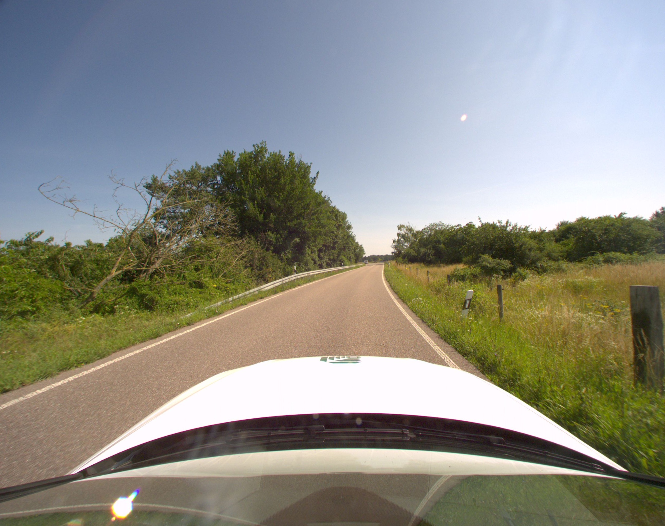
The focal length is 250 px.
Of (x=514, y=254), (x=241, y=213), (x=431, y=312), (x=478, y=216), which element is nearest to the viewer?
(x=431, y=312)

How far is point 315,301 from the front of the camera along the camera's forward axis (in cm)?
950

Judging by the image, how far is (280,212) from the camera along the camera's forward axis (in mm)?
23533

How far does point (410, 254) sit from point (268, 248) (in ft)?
186

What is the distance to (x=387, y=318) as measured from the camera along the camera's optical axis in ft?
21.8

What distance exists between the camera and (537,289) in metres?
13.0

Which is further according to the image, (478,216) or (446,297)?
(478,216)

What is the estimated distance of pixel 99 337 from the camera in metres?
4.65

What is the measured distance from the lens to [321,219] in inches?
934

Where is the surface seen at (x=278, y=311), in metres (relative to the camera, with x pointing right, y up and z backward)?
(-1.85, -1.54, -7.83)

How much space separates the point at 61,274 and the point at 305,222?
14279mm

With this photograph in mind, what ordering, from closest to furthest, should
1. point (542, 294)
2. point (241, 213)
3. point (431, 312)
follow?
point (431, 312) → point (542, 294) → point (241, 213)

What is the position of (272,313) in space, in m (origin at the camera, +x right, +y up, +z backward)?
(-1.94, -1.54, -7.46)

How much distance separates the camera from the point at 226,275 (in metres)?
15.6

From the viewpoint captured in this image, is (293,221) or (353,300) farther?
(293,221)

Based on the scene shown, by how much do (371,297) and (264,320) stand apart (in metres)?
5.16

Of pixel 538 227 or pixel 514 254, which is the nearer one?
pixel 514 254

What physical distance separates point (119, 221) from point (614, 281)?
81.5 ft

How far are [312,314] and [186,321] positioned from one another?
3.23 m

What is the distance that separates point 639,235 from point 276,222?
40.6m

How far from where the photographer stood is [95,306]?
27.1 ft

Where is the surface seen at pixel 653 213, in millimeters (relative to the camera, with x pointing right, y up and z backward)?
(69109, 10416, -54385)

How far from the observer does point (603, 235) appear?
1198 inches
